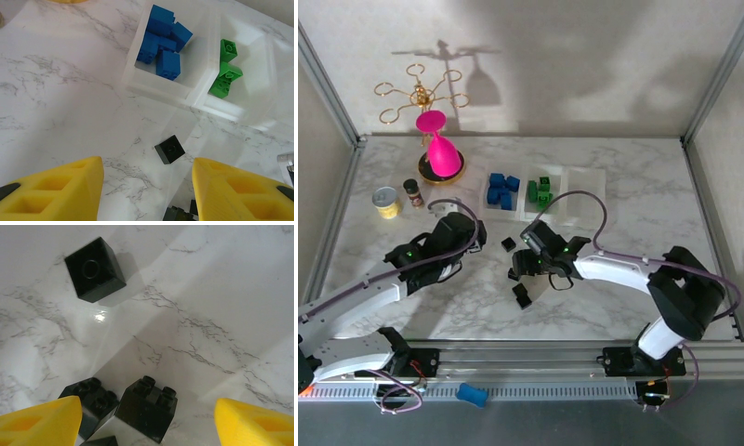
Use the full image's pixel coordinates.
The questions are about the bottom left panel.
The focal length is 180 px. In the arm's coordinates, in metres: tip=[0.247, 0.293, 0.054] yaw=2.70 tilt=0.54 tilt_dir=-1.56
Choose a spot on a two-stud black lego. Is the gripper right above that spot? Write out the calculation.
Two-stud black lego: at (148, 411)
Going straight down, the gripper lands at: (152, 401)
Offset right in the image ~ -0.002 m
Offset up in the image ~ -0.005 m
Image right, in the arm's axes = (cos(yaw), sin(yaw)) = (cos(2.70), sin(2.70)) = (-0.904, 0.427)
Image up, in the arm's axes = (-sin(yaw), cos(yaw)) = (-0.427, -0.904)
Move = offset right * image right + offset up * image up = -0.002 * (-0.904, 0.427) + (-0.005) * (-0.427, -0.904) = (0.004, 0.004) m
Target = tip + move = (0.247, 0.293) + (0.004, 0.004) = (0.251, 0.297) m
Distance to move = sqrt(0.004**2 + 0.004**2) = 0.006 m
Lined up (within 0.02 m)? 0.006 < 0.02, so yes
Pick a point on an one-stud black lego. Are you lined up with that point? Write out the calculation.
One-stud black lego: at (95, 268)
Going straight down, the gripper lands at: (152, 401)
Offset right in the image ~ -0.042 m
Offset up in the image ~ 0.083 m
Image right, in the arm's axes = (cos(yaw), sin(yaw)) = (cos(2.70), sin(2.70)) = (-0.904, 0.427)
Image up, in the arm's axes = (-sin(yaw), cos(yaw)) = (-0.427, -0.904)
Move = offset right * image right + offset up * image up = -0.042 * (-0.904, 0.427) + 0.083 * (-0.427, -0.904) = (0.003, -0.093) m
Target = tip + move = (0.247, 0.293) + (0.003, -0.093) = (0.250, 0.200) m
Distance to move = sqrt(0.003**2 + (-0.093)**2) = 0.093 m
Lined up (within 0.02 m)? 0.093 >= 0.02, so no
